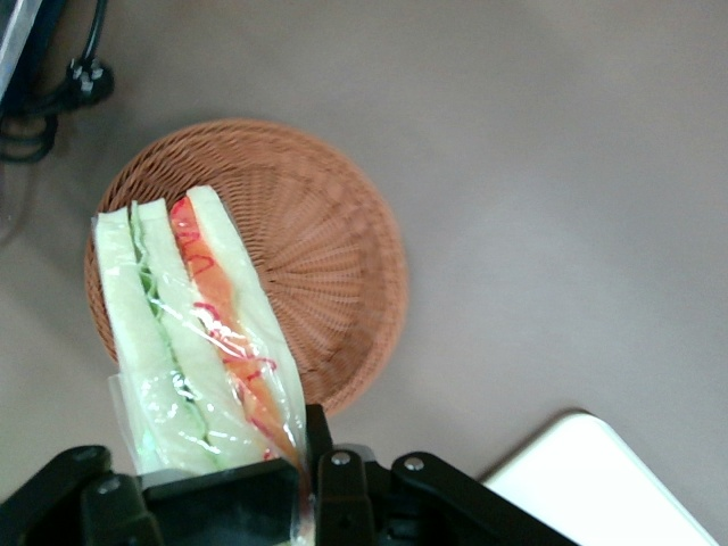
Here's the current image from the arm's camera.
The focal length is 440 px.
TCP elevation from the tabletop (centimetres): 29.8
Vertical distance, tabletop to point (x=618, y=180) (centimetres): 0.0
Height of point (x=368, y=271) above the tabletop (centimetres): 2.3
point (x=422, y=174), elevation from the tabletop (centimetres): 0.0
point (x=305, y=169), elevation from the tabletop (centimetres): 3.0
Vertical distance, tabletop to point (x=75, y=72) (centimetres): 2.7
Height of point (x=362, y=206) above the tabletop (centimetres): 4.6
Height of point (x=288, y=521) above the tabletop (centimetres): 34.7
